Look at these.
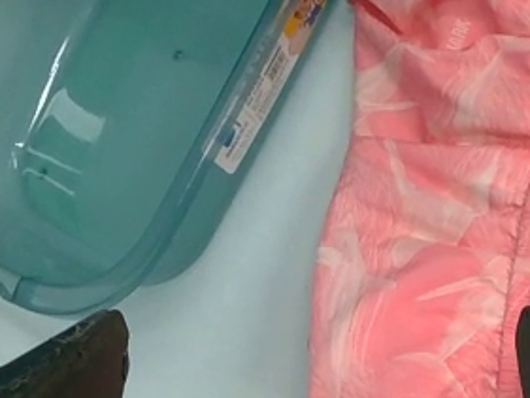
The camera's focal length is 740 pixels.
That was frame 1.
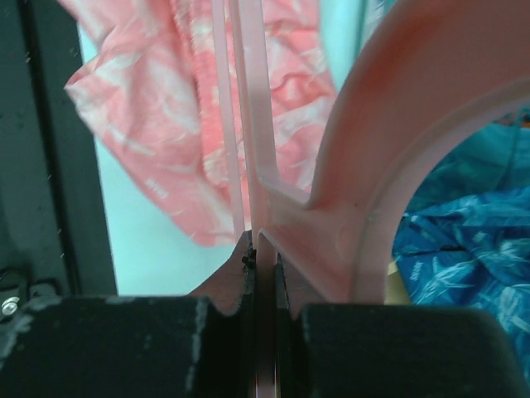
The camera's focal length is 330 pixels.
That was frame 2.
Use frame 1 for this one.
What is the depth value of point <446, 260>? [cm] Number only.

34.7

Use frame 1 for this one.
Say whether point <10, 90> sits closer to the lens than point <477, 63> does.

no

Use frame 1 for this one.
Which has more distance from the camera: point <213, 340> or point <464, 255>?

point <213, 340>

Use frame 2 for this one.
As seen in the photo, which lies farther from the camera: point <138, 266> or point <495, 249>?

point <495, 249>

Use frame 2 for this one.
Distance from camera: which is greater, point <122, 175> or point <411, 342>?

point <122, 175>

